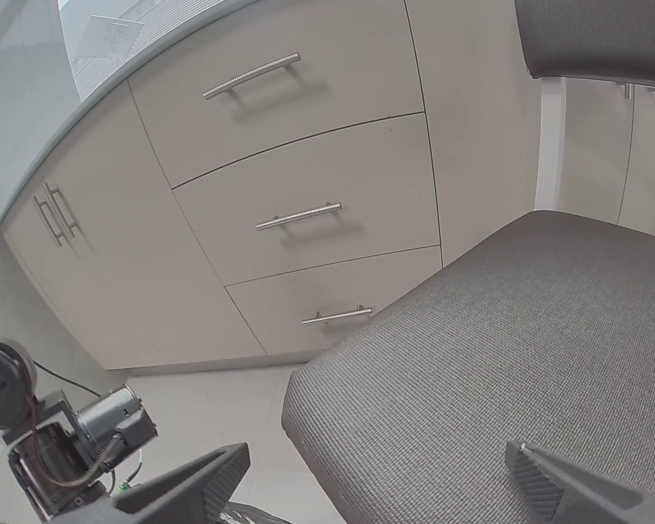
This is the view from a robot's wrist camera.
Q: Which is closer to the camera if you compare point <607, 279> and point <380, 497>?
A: Point <380, 497>
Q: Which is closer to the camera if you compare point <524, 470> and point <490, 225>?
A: Point <524, 470>
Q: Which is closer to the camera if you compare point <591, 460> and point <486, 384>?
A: Point <591, 460>
